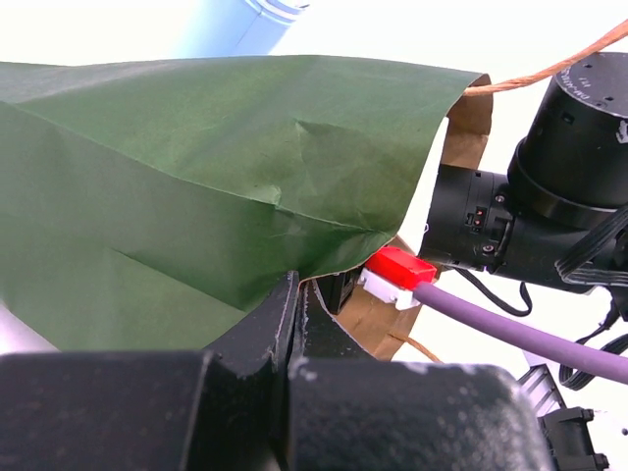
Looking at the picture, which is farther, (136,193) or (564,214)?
(564,214)

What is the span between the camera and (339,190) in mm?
132

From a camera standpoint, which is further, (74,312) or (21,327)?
(21,327)

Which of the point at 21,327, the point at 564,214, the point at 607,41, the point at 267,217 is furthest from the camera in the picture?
the point at 21,327

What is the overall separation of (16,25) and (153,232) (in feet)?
1.043

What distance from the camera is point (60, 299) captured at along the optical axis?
0.672 ft

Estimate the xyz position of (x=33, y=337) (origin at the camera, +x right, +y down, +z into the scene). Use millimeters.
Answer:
(-182, 64, 250)

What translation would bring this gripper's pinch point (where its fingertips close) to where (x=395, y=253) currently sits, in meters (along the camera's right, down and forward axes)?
(0.035, -0.012, -0.010)

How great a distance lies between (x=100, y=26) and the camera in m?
0.396

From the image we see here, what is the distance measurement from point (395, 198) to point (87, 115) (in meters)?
0.141

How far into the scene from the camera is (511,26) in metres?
0.771

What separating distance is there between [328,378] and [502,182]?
0.204 meters

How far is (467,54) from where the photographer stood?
828 millimetres

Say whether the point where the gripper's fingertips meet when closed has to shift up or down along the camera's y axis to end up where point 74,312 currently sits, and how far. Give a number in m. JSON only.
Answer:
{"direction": "down", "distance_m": 0.021}

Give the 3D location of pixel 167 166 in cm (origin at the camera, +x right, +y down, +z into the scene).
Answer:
(-5.6, -2.9, 14.9)

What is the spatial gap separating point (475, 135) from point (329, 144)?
11.7 cm

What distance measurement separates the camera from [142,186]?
6.19 inches

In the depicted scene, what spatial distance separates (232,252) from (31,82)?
0.153m

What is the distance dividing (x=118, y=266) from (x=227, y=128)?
86 mm

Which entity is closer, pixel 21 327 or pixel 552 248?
pixel 552 248

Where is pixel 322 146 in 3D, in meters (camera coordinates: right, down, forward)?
(0.004, -0.033, 0.138)

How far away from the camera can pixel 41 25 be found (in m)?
0.352

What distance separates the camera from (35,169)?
18.3 cm

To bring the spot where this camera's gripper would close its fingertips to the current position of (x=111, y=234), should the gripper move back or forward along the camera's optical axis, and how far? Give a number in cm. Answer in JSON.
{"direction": "forward", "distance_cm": 2.7}

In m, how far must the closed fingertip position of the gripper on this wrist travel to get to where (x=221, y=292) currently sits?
0.034

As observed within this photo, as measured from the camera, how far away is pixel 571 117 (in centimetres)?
15.5

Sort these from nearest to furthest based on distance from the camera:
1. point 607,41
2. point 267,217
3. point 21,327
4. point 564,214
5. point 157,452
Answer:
point 157,452, point 267,217, point 607,41, point 564,214, point 21,327
